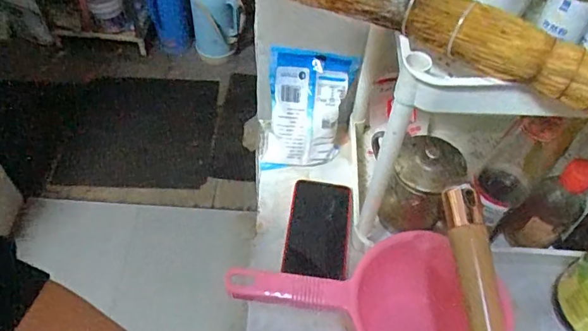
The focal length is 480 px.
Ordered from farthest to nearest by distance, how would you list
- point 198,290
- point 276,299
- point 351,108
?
point 198,290 → point 351,108 → point 276,299

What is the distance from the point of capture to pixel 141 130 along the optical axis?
1669mm

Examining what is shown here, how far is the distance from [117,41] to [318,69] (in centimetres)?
142.5

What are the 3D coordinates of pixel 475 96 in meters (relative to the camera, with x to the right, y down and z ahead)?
(0.140, -0.053, 0.373)

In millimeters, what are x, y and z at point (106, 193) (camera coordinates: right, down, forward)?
(-577, 87, 1488)

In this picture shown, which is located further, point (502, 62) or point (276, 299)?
point (276, 299)

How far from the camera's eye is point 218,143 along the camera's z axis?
164.1cm

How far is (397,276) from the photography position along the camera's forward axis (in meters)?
0.54

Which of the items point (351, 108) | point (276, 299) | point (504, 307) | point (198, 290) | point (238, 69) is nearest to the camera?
point (504, 307)

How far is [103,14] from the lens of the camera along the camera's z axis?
176.0cm

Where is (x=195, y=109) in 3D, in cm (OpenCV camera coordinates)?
(-35.7, -20.2, 174.3)

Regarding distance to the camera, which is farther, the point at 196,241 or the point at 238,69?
the point at 238,69

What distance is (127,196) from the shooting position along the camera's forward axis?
1462 millimetres

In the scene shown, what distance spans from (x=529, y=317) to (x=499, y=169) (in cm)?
18.1

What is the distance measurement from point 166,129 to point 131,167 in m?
0.18

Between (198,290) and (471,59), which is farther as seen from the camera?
(198,290)

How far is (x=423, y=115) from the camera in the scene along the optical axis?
684mm

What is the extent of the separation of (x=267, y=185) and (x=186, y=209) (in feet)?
2.82

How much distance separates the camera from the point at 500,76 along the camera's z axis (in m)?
0.35

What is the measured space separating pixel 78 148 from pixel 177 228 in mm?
479

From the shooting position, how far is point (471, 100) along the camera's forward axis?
0.38 m

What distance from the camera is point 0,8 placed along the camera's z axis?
1.76m

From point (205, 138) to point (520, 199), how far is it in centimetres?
130.6
